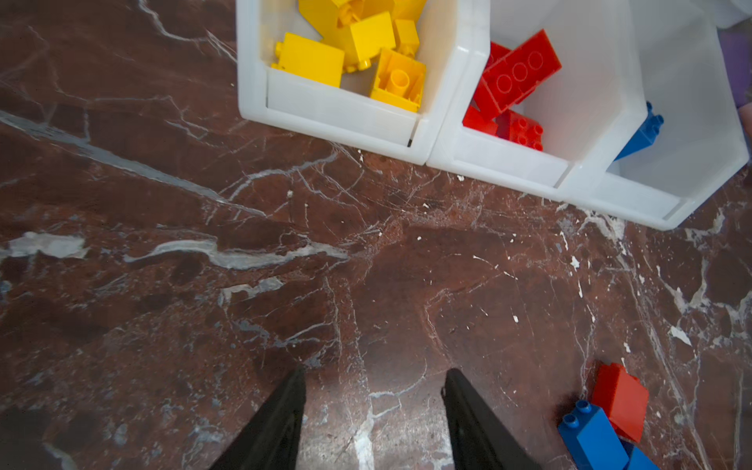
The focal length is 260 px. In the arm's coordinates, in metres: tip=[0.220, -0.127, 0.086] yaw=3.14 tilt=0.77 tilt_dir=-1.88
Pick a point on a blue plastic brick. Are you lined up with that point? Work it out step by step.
Blue plastic brick: at (588, 434)
Going straight down, the gripper lands at: (339, 350)
Gap right in the picture ≈ 0.177 m
Gap up in the picture ≈ -0.058 m
Picture right, in the arm's axes = (cos(yaw), sin(yaw)) = (cos(3.14), sin(3.14)) = (-1.000, 0.002)
Picture up, in the arm's axes = (-sin(yaw), cos(yaw)) = (-0.002, -1.000)
Move = gap right × picture right + gap up × picture up = 0.177 × (-1.000, 0.002) + (-0.058) × (-0.002, -1.000) = (-0.177, 0.058) m
New position = tip + move = (0.220, -0.127) + (-0.177, 0.058) = (0.043, -0.069) m
Distance to move = √((-0.177)² + 0.058²) = 0.186 m
Lined up (within 0.02 m)? 0.186 ≥ 0.02, so no
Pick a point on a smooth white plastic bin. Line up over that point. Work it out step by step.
Smooth white plastic bin: at (288, 102)
Going straight down, the gripper lands at: (339, 350)
Gap right in the picture ≈ -0.040 m
Gap up in the picture ≈ 0.133 m
Picture right, in the arm's axes = (cos(yaw), sin(yaw)) = (cos(3.14), sin(3.14)) = (-1.000, 0.002)
Picture up, in the arm's axes = (-sin(yaw), cos(yaw)) = (-0.002, -1.000)
Move = gap right × picture right + gap up × picture up = -0.040 × (-1.000, 0.002) + 0.133 × (-0.002, -1.000) = (0.040, -0.133) m
New position = tip + move = (0.220, -0.127) + (0.040, -0.133) = (0.260, -0.260) m
Distance to move = √(0.040² + (-0.133)²) = 0.139 m
Already lined up (within 0.02 m)? 0.139 ≥ 0.02, so no
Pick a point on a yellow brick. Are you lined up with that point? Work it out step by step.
Yellow brick: at (400, 72)
Going straight down, the gripper lands at: (339, 350)
Gap right in the picture ≈ 0.028 m
Gap up in the picture ≈ 0.164 m
Picture right, in the arm's axes = (cos(yaw), sin(yaw)) = (cos(3.14), sin(3.14)) = (-1.000, 0.002)
Picture up, in the arm's axes = (-sin(yaw), cos(yaw)) = (-0.002, -1.000)
Move = gap right × picture right + gap up × picture up = 0.028 × (-1.000, 0.002) + 0.164 × (-0.002, -1.000) = (-0.028, -0.164) m
New position = tip + move = (0.220, -0.127) + (-0.028, -0.164) = (0.192, -0.291) m
Distance to move = √((-0.028)² + (-0.164)²) = 0.166 m
Lined up (within 0.02 m)? 0.166 ≥ 0.02, so no
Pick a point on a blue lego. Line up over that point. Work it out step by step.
Blue lego: at (643, 139)
Going straight down, the gripper lands at: (339, 350)
Gap right in the picture ≈ 0.263 m
Gap up in the picture ≈ 0.160 m
Picture right, in the arm's axes = (cos(yaw), sin(yaw)) = (cos(3.14), sin(3.14)) = (-1.000, 0.002)
Picture up, in the arm's axes = (-sin(yaw), cos(yaw)) = (-0.002, -1.000)
Move = gap right × picture right + gap up × picture up = 0.263 × (-1.000, 0.002) + 0.160 × (-0.002, -1.000) = (-0.263, -0.159) m
New position = tip + move = (0.220, -0.127) + (-0.263, -0.159) = (-0.043, -0.286) m
Distance to move = √((-0.263)² + (-0.159)²) = 0.307 m
Already lined up (within 0.02 m)? 0.307 ≥ 0.02, so no
